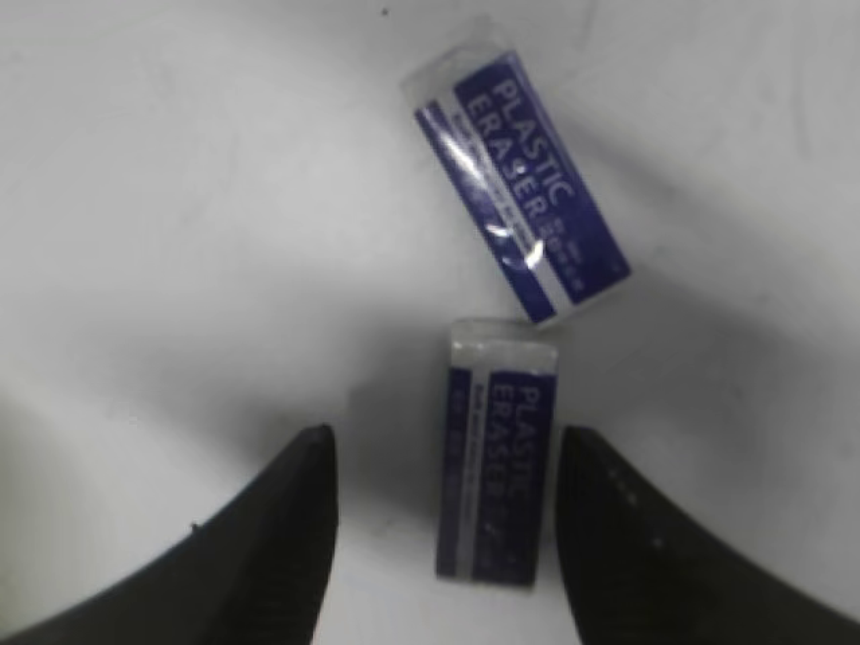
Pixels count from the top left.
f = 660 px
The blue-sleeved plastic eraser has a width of 20 mm.
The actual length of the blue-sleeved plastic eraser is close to 50 mm.
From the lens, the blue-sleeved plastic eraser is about 124 mm away.
